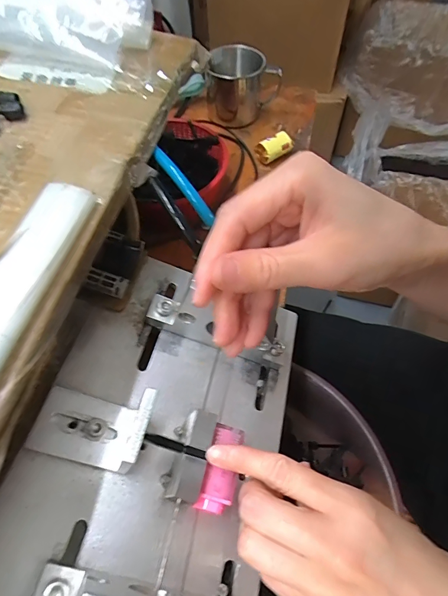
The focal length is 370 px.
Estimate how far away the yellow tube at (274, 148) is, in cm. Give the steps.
Endpoints: (257, 157), (291, 138)
True span ≈ 4.6 cm
Span in pixels = √((291 − 257)² + (157 − 138)²) = 39 px
Distance = focal length × true span ÷ span in pixels = 370 × 4.6 ÷ 39 = 43.6 cm
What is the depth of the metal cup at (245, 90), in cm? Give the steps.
Endpoints: (243, 44), (243, 127)
True span ≈ 10.5 cm
Span in pixels = 127 − 44 = 83 px
Distance = focal length × true span ÷ span in pixels = 370 × 10.5 ÷ 83 = 46.8 cm
